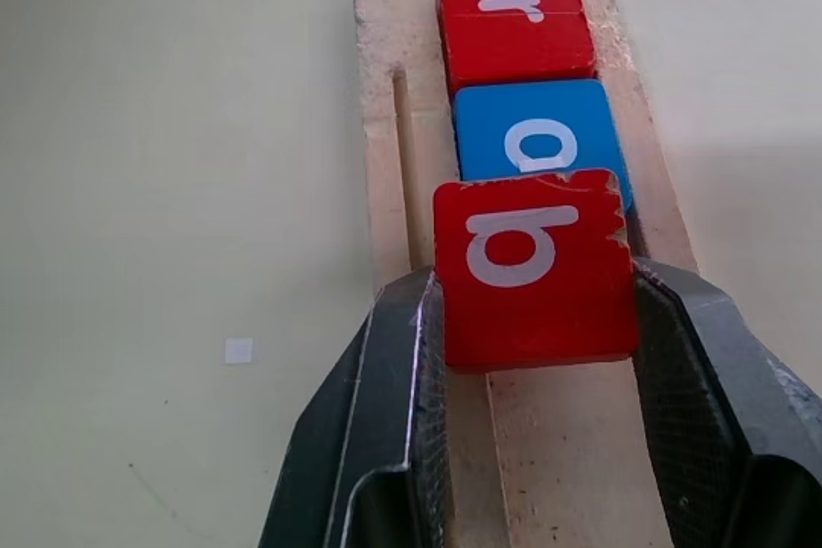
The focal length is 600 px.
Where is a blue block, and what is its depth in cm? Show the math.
Location: (550, 125)
Edge pixels: (458, 143), (618, 143)
Size in the image = 618 - 458 = 160 px
True size ~ 3.2 cm
Distance = focal length * true size / size in the image = 600 * 3.2 / 160 = 12.0 cm
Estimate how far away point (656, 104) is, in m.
0.132
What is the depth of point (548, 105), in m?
0.124
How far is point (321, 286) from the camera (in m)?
0.117
